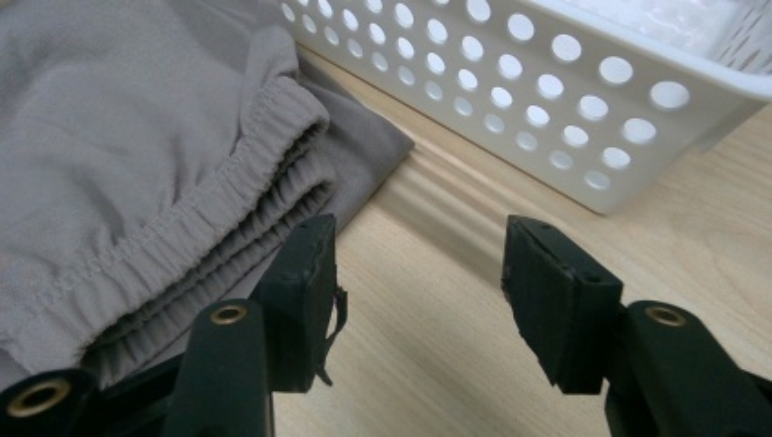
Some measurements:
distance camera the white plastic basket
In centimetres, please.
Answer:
12.3 centimetres
